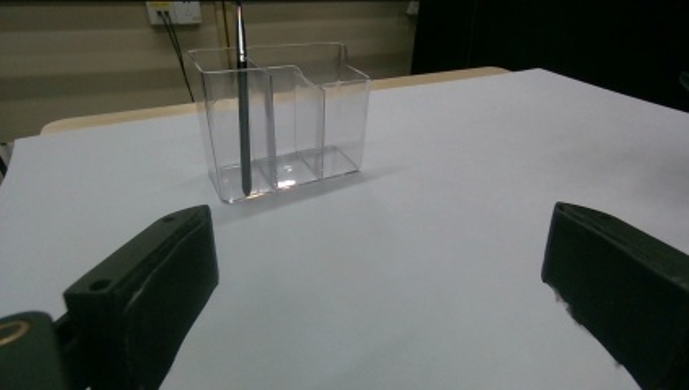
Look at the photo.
**Question:** Distance, the surface at <168, 134> to the surface at <561, 182>?
**Answer:** 39.6 cm.

**Question:** Which of the surface at <168, 134> and the surface at <288, 327> is at the front, depth-wise?
**Answer:** The surface at <288, 327>.

**Question:** If I'm looking through this camera, how far away is the surface at <561, 182>?
**Answer:** 33.3 cm.

**Question:** Based on this photo, what's the distance between the surface at <164, 33> and the surface at <400, 368>?
**Answer:** 141.8 cm.

**Question:** Depth of the surface at <164, 33> minus depth of the surface at <548, 194>?
**Answer:** 92.4 cm.

**Question:** is the camera less than 10 cm away from the surface at <257, 342>
Return a boolean.
**Answer:** False

**Question:** depth of the surface at <400, 368>
**Answer:** 17.4 cm.

